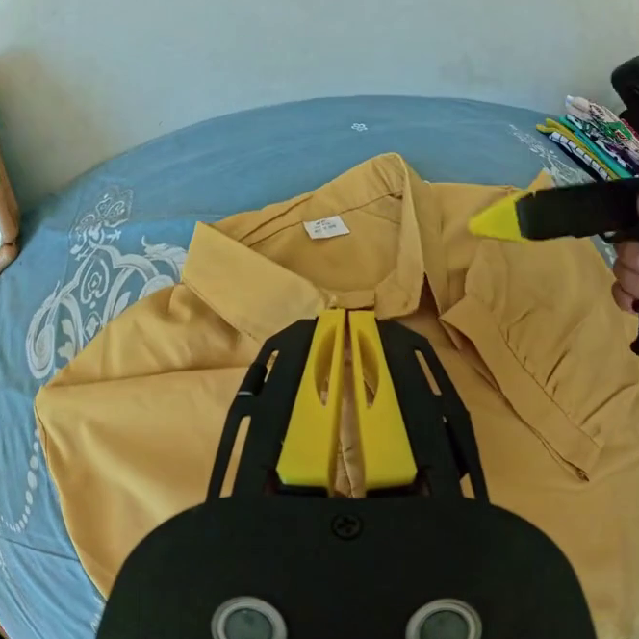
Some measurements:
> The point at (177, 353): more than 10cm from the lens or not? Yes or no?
yes
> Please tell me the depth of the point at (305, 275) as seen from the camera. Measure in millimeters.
Somewhere near 252mm.
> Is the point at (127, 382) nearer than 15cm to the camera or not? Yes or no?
no
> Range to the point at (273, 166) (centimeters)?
The depth is 33.7cm.
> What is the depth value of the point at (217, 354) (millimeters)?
Estimated at 211mm.
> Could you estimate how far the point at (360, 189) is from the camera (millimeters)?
Approximately 284mm.
